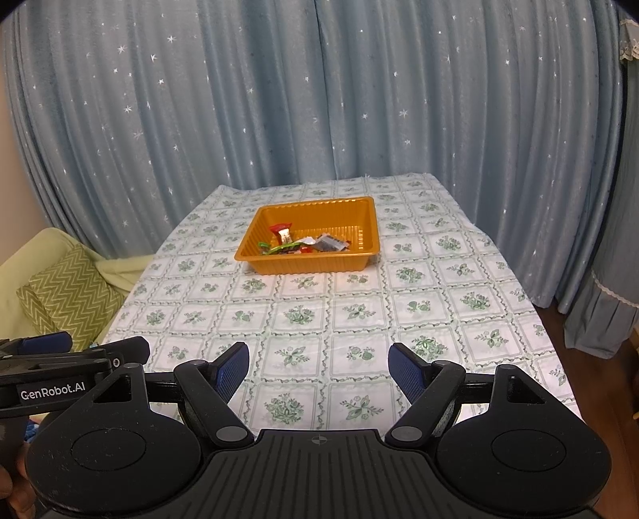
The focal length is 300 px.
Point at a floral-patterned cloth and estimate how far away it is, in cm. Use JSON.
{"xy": [352, 315], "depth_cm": 49.1}
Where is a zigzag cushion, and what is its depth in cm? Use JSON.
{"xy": [72, 295], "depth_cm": 92.7}
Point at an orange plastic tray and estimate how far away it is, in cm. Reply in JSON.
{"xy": [369, 223], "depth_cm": 60.8}
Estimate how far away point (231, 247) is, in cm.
71.7
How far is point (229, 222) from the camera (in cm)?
84.2
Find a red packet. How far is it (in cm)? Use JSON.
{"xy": [280, 230], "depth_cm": 65.3}
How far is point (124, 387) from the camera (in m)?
0.07
